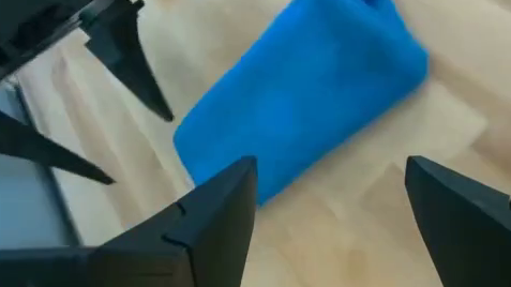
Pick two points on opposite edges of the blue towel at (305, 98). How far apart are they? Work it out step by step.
Real size ≈ 6.9 cm
Endpoints: (248, 50), (349, 135)
Size in the image = √((349 − 248)² + (135 − 50)²) = 132 px
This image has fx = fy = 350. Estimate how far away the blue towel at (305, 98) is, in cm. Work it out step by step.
Distance = focal length × real size / size in the image = 350 × 6.9 / 132 = 18.3 cm
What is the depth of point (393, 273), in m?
0.17
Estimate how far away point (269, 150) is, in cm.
19.1
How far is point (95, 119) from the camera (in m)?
0.33
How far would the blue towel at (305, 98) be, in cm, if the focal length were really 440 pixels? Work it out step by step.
Distance = focal length × real size / size in the image = 440 × 6.9 / 132 = 23.0 cm
